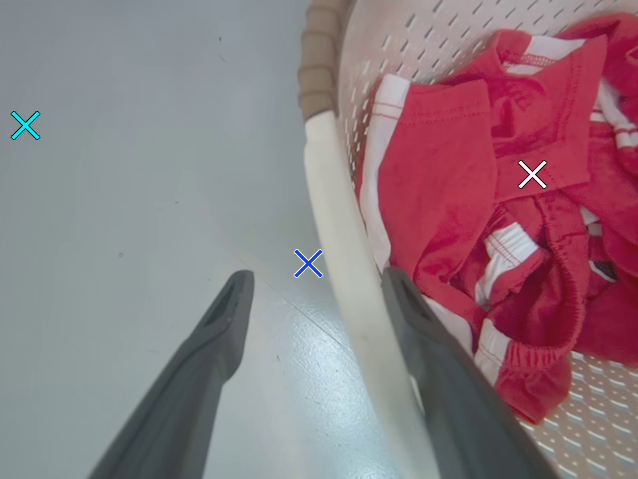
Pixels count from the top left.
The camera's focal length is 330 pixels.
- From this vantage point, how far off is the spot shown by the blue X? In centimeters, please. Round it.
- 19 centimetres
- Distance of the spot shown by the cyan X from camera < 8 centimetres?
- nope
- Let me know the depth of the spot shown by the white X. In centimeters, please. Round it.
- 16 centimetres
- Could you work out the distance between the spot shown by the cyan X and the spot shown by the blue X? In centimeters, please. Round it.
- 17 centimetres
